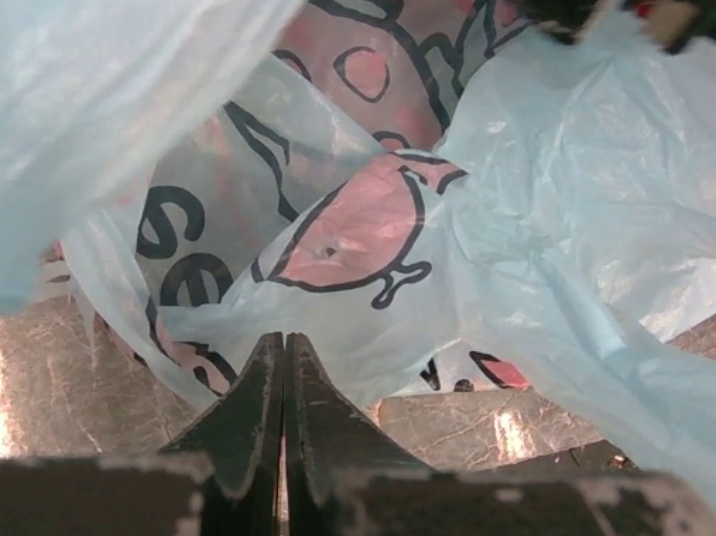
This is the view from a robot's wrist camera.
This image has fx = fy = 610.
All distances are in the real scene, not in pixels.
The spot at (232,141) and the spot at (410,309) sit about 7 cm from each other.
Along the depth axis, the spot at (396,123) lies beyond the spot at (394,179) by 6 cm.
The spot at (380,191) appears at a camera distance of 15 cm.
The Euclidean distance from the spot at (380,191) to the spot at (177,246) measures 6 cm.
The vector from the spot at (51,336) to the spot at (394,179) has a length of 11 cm.
Measured from the camera, the spot at (177,246) is 17 cm away.
